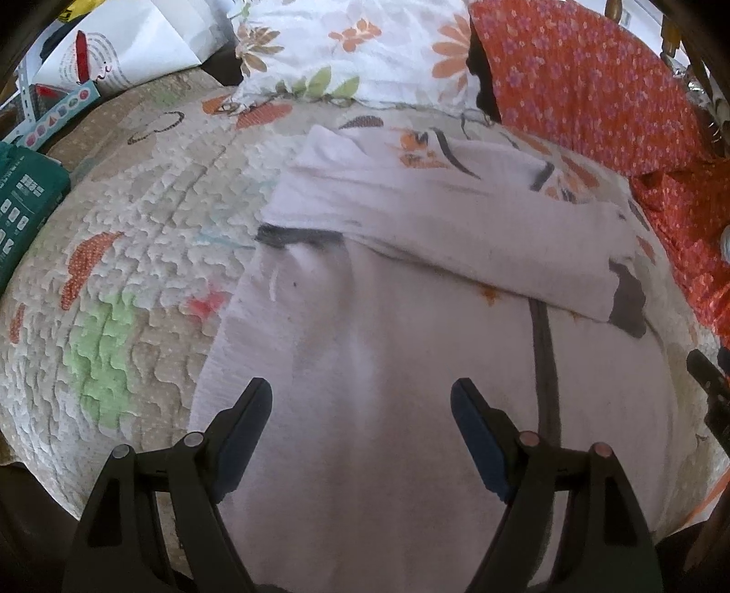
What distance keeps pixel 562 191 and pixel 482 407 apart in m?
0.320

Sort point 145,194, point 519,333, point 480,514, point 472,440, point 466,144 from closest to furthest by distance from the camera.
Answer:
1. point 472,440
2. point 480,514
3. point 519,333
4. point 145,194
5. point 466,144

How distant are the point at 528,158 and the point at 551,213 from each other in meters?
0.084

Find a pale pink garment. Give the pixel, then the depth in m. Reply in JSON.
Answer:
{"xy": [365, 365], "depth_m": 0.152}

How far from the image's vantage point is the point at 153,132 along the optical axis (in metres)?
0.290

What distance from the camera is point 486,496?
0.370ft

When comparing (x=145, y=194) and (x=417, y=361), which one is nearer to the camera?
(x=417, y=361)

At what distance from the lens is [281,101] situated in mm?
343

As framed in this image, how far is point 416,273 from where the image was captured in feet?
0.612

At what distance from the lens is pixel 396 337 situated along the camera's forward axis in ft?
0.528

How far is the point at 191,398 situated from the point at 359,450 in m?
0.096

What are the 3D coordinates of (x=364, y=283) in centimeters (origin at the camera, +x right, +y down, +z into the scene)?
(0.2, -1.4, 17.5)

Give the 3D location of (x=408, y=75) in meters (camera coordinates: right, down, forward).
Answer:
(0.071, -0.347, 0.314)

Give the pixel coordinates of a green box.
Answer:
(22, 205)

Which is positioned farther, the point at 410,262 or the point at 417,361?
the point at 410,262

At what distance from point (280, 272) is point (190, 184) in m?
0.172

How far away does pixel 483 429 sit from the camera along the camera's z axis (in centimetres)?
7.7

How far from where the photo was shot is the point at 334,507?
0.107 meters

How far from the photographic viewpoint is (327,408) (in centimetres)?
13.5
